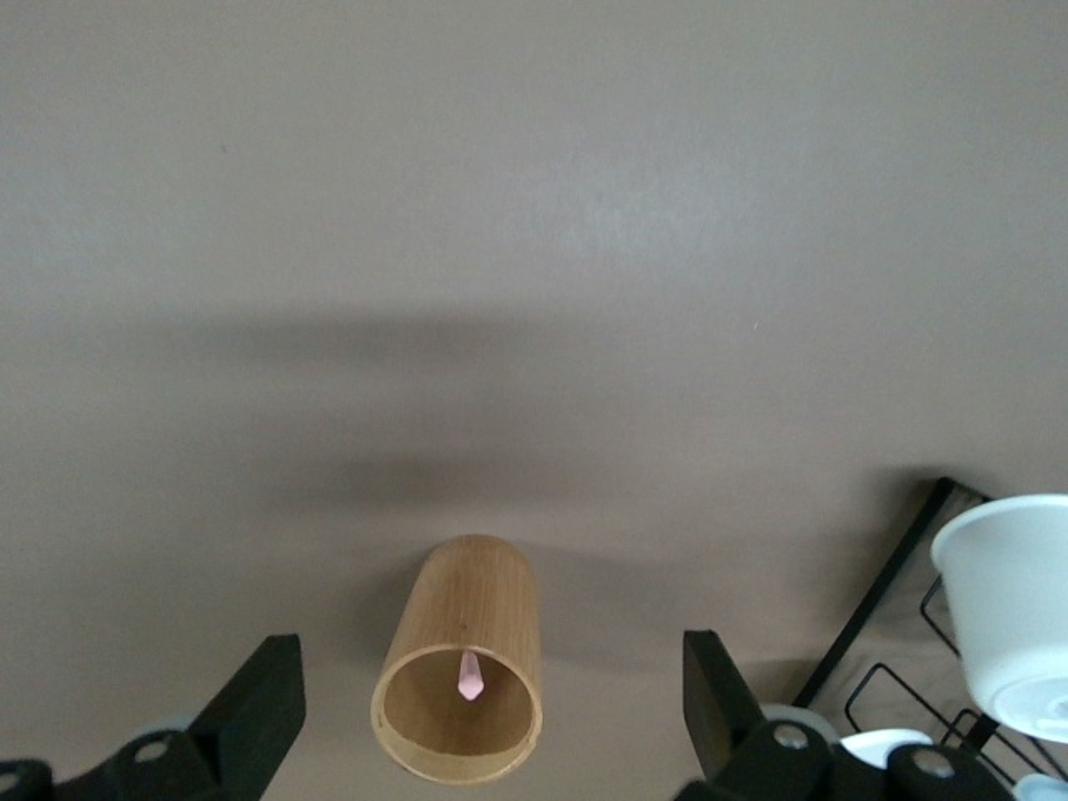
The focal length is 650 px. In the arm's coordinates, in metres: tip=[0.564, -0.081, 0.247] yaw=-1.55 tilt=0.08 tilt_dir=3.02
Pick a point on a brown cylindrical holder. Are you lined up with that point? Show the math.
Brown cylindrical holder: pixel (473, 601)
Going straight down, the gripper lands at: (521, 419)
Error right in the image ≈ -0.025 m
Error up in the image ≈ -0.079 m
Image right, in the arm's axes = (cos(yaw), sin(yaw)) = (cos(-1.55), sin(-1.55)) = (0.021, -1.000)
Image up, in the arm's axes = (-sin(yaw), cos(yaw)) = (1.000, 0.021)
Move = error right × image right + error up × image up = -0.025 × (0.021, -1.000) + (-0.079) × (1.000, 0.021) = (-0.080, 0.023) m
New position = tip + move = (0.564, -0.081) + (-0.080, 0.023) = (0.484, -0.058) m
Length of the move = √((-0.080)² + 0.023²) = 0.083 m
Lined up (within 0.02 m)? 0.083 ≥ 0.02, so no
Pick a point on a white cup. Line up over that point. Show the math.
White cup: pixel (998, 554)
Going straight down, the gripper lands at: (521, 419)
Error right in the image ≈ 0.236 m
Error up in the image ≈ -0.046 m
Image right, in the arm's axes = (cos(yaw), sin(yaw)) = (cos(-1.55), sin(-1.55)) = (0.021, -1.000)
Image up, in the arm's axes = (-sin(yaw), cos(yaw)) = (1.000, 0.021)
Move = error right × image right + error up × image up = 0.236 × (0.021, -1.000) + (-0.046) × (1.000, 0.021) = (-0.041, -0.237) m
New position = tip + move = (0.564, -0.081) + (-0.041, -0.237) = (0.523, -0.318) m
Length of the move = √((-0.041)² + (-0.237)²) = 0.241 m
Already lined up (within 0.02 m)? 0.241 ≥ 0.02, so no
